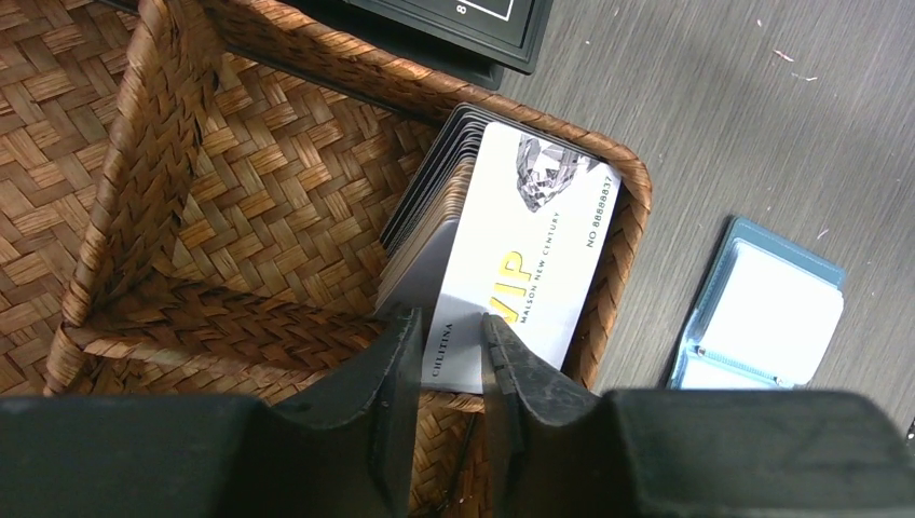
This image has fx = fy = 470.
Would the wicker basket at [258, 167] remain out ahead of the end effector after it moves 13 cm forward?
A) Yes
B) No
B) No
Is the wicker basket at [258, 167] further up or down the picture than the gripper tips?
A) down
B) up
B) up
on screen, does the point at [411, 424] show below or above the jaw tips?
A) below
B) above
A) below
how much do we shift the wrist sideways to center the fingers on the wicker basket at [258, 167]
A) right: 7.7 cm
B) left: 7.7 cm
B) left: 7.7 cm
